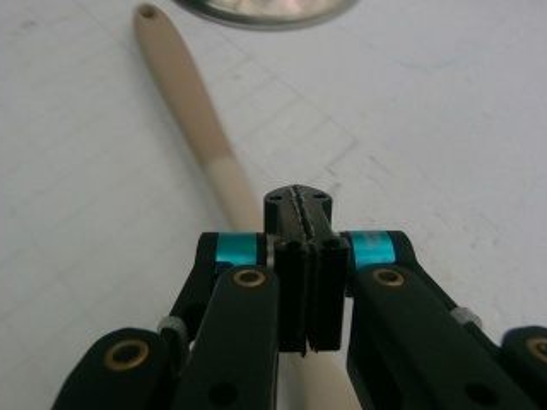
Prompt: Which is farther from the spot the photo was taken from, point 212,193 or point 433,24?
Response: point 433,24

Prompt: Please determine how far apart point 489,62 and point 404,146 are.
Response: 8.8 cm

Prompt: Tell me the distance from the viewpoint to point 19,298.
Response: 14.0 cm

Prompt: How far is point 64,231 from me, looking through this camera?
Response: 15.4 cm

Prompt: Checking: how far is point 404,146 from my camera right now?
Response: 18.9 cm

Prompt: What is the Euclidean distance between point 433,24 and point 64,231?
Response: 23.9 cm

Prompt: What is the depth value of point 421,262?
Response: 16.1 cm

